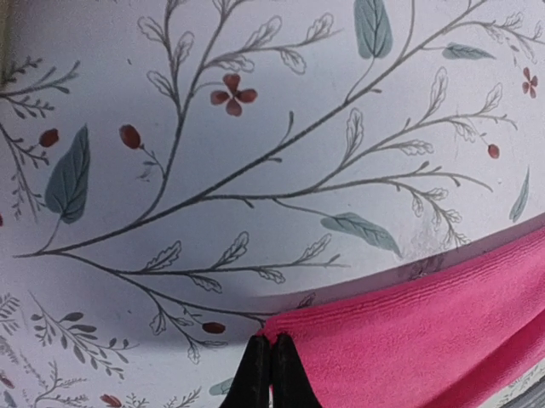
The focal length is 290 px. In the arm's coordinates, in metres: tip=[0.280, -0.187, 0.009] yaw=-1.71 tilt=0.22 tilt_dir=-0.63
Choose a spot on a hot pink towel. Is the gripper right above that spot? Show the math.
Hot pink towel: at (439, 340)
Going straight down, the gripper lands at: (268, 333)
Error right in the image ≈ 0.077 m
Error up in the image ≈ -0.014 m
Image right, in the arm's axes = (cos(yaw), sin(yaw)) = (cos(-1.71), sin(-1.71)) = (-0.139, -0.990)
Image up, in the arm's axes = (-sin(yaw), cos(yaw)) = (0.990, -0.139)
Move = error right * image right + error up * image up = 0.077 * (-0.139, -0.990) + (-0.014) * (0.990, -0.139) = (-0.025, -0.074) m
Goal = tip + move = (0.280, -0.187) + (-0.025, -0.074) = (0.255, -0.261) m
Distance to move = sqrt((-0.025)^2 + (-0.074)^2) = 0.078 m
Lined up (within 0.02 m)? 0.078 >= 0.02, so no
